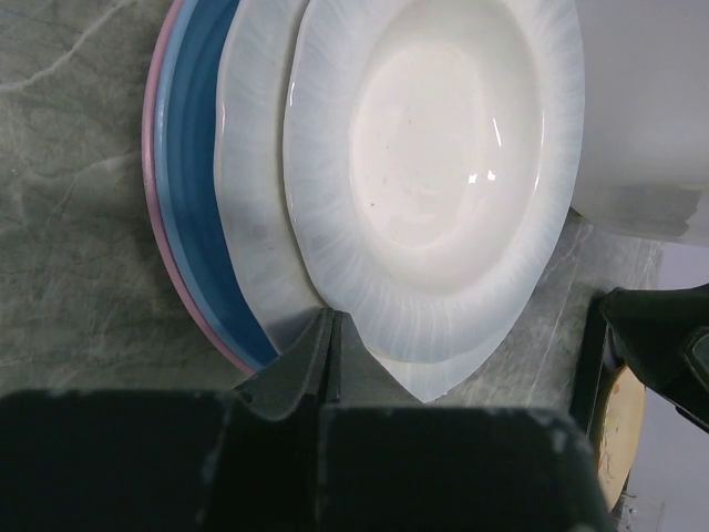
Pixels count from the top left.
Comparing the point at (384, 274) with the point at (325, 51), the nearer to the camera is the point at (325, 51).
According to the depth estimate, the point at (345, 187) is 14.7 cm from the camera.
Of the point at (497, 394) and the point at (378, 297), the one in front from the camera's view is the point at (378, 297).
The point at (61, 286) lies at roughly 13.7 cm from the camera.
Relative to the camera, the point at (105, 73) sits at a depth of 13.8 cm.
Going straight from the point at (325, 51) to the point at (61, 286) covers 11.1 cm.
